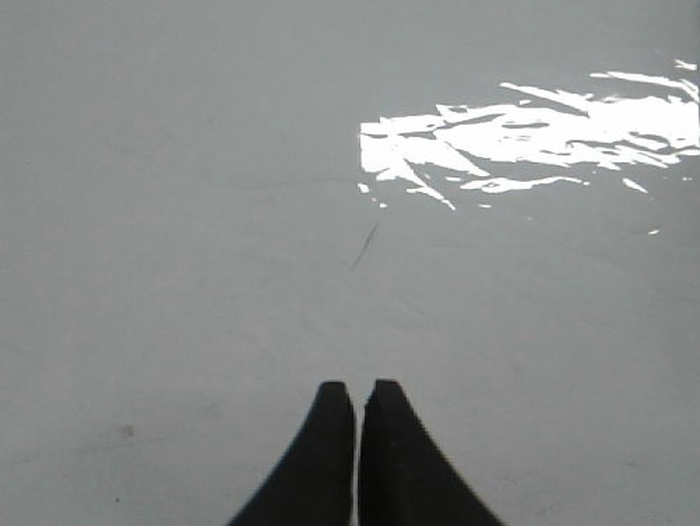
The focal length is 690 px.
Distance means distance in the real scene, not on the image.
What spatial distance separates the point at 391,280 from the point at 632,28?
5.03 inches

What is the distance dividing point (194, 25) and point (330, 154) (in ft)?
0.228

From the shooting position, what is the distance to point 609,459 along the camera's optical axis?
0.191 metres

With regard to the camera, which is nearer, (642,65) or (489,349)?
(489,349)

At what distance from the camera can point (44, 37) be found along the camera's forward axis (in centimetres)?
23.7

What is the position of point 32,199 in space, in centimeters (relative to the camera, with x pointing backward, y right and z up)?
(-21.7, -9.9, 2.0)

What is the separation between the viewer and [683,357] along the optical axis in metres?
0.202

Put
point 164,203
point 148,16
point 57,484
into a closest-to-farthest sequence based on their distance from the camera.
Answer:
point 57,484 → point 164,203 → point 148,16

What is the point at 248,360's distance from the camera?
200 mm

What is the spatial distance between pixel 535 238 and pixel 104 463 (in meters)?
0.141

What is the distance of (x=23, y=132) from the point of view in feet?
0.739

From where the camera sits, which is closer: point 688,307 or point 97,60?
point 688,307

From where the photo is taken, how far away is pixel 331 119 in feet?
0.747

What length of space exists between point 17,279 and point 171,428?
2.60 inches

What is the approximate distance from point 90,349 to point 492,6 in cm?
17.6

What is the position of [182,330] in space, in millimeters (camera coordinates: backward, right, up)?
(-203, -49, -20)

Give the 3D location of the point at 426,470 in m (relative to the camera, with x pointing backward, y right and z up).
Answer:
(-0.086, 0.009, -0.025)

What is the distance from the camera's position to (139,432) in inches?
7.61

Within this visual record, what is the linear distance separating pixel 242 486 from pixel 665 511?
11.3cm

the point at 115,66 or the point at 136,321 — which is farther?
the point at 115,66

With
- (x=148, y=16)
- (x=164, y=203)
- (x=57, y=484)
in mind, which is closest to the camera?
(x=57, y=484)

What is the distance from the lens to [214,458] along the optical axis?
0.626 feet

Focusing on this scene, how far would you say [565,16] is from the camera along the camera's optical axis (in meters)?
0.242
